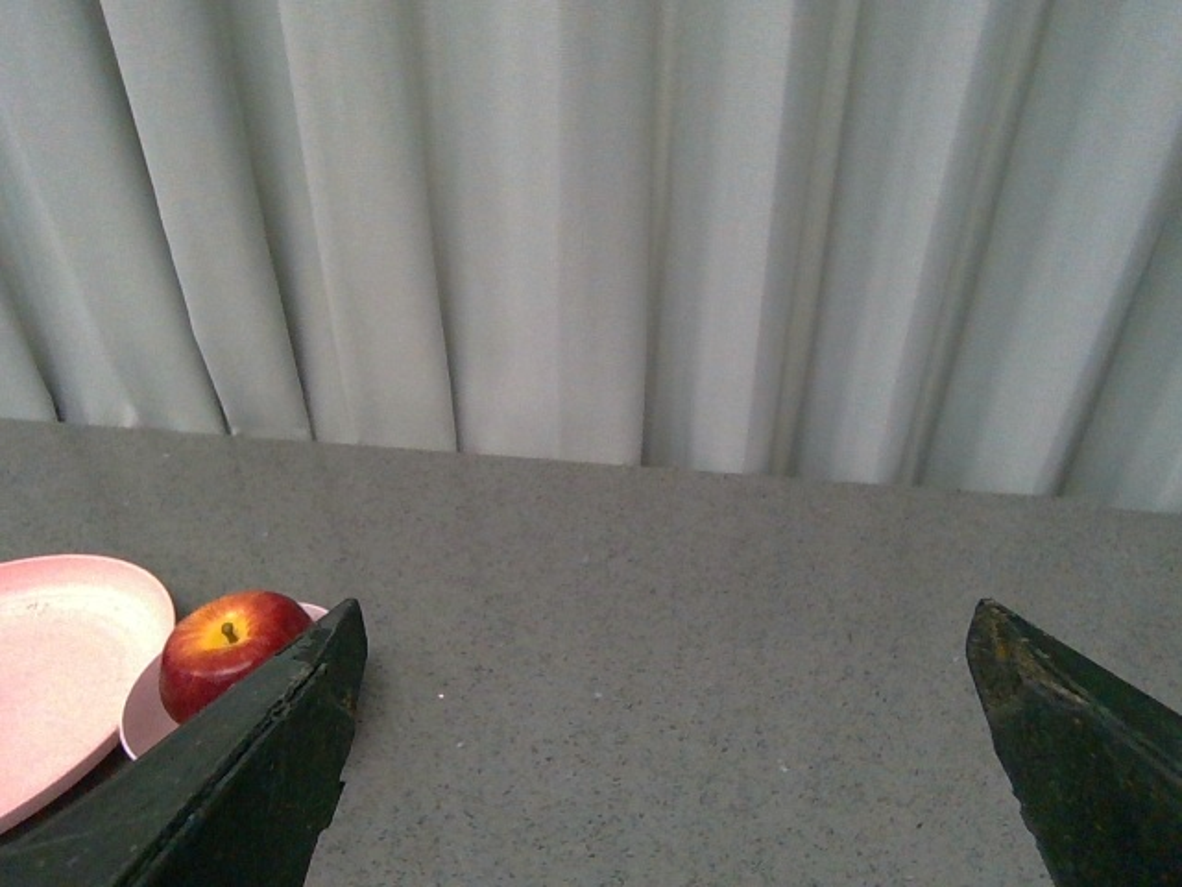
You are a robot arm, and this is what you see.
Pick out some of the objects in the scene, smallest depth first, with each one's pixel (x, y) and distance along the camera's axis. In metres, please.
red apple: [229, 636], 0.379 m
pink plate: [78, 631], 0.487 m
white curtain: [937, 243], 0.555 m

